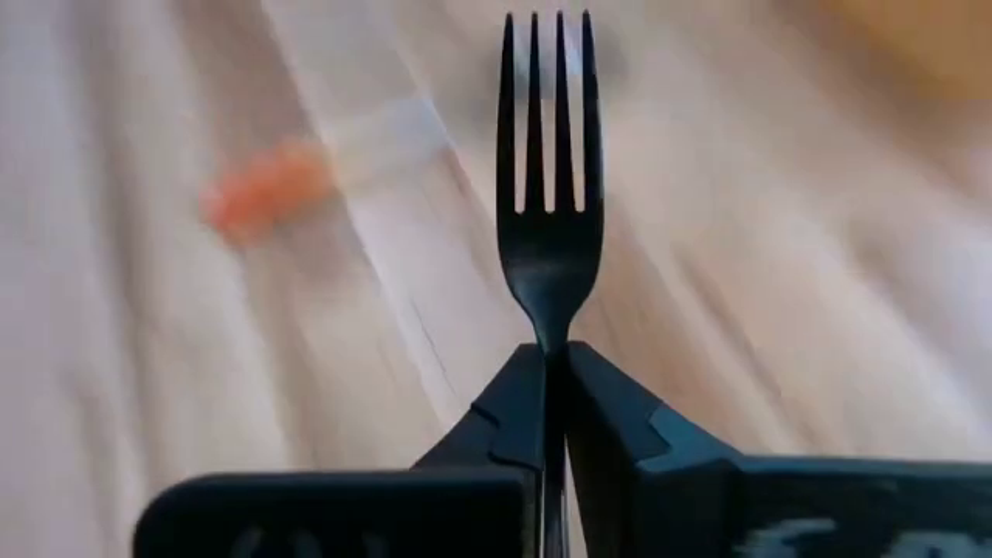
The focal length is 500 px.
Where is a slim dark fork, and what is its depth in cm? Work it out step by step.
Location: (549, 239)
Opposite edges: (509, 284), (592, 284)
Size in the image = 592 - 509 = 83 px
True size ≈ 1.7 cm
Depth = focal length × true size / size in the image = 500 × 1.7 / 83 = 10.2 cm
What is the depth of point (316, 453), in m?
0.14
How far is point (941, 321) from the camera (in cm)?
14.3
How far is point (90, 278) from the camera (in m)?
0.18
